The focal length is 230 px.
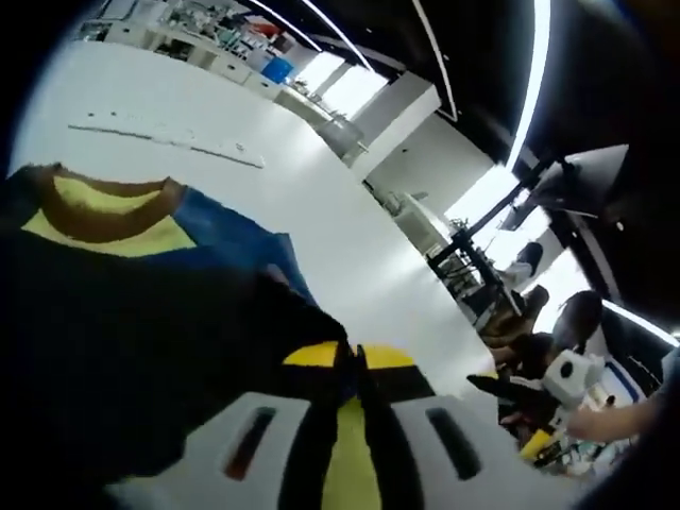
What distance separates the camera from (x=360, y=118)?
12.598ft

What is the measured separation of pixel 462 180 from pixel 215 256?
4828mm

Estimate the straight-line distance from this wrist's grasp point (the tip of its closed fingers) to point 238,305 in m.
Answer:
0.069

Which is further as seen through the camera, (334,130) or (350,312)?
(334,130)

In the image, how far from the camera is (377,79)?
4.339 meters

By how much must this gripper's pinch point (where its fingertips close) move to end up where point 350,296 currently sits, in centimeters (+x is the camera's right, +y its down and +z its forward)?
(0.4, 0.0, 10.8)

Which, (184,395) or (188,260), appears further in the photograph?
(188,260)

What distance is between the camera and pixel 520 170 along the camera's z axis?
10.618 ft

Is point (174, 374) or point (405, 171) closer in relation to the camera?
point (174, 374)

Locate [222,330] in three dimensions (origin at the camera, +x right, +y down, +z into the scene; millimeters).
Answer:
(-73, 47, 108)

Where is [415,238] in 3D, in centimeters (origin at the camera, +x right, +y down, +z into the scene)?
(74.7, -11.8, 239.8)

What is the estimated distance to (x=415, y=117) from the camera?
3.679 meters

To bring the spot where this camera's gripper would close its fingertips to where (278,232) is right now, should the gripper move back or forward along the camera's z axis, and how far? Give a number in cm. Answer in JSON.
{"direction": "forward", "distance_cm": 9.6}

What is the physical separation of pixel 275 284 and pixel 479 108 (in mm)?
4404

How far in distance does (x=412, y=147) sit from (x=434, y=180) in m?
0.901

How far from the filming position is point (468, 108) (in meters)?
3.181

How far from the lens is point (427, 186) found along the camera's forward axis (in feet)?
14.341

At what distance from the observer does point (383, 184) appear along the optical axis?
4783 mm

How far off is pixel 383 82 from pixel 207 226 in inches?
230.38

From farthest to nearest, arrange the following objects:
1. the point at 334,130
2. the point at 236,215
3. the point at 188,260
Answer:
the point at 334,130, the point at 236,215, the point at 188,260

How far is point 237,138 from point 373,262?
29.1 cm

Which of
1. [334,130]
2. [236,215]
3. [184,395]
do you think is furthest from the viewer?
[334,130]

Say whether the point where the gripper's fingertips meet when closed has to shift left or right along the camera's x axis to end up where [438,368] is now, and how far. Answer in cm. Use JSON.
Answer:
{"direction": "right", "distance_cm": 12.3}

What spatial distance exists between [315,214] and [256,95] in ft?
2.149

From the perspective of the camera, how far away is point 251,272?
151mm

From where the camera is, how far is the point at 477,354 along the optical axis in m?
0.405

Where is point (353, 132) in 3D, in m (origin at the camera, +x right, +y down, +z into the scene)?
(0.060, -1.409, 2.445)
